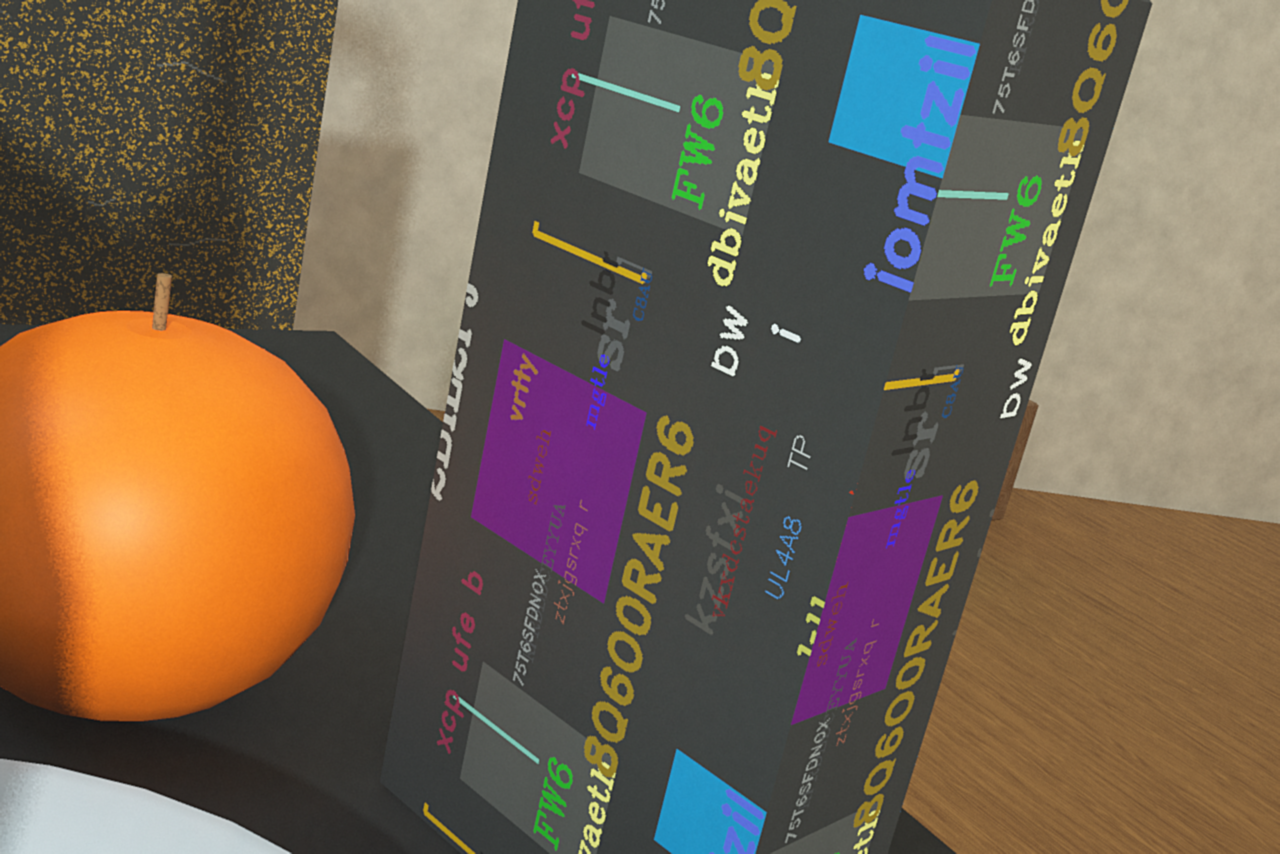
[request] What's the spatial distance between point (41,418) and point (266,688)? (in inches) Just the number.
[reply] 3.2
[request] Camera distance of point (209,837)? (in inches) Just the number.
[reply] 8.7
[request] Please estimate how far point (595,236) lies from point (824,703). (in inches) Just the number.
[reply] 3.1
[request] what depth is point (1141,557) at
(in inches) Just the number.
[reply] 107.6
